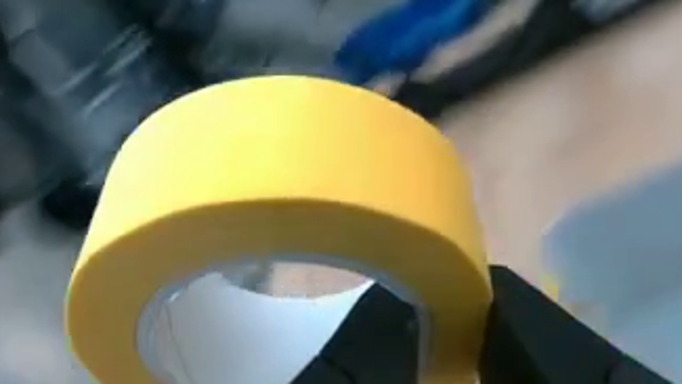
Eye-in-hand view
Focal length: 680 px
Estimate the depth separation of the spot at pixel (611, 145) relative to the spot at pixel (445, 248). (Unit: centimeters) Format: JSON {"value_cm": 42.0}
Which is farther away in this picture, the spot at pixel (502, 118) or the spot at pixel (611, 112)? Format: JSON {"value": "spot at pixel (502, 118)"}
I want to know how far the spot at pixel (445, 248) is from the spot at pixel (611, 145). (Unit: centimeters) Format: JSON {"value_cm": 46.4}
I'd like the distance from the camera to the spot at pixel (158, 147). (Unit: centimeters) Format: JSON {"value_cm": 8.8}
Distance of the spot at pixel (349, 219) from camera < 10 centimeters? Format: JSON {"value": true}
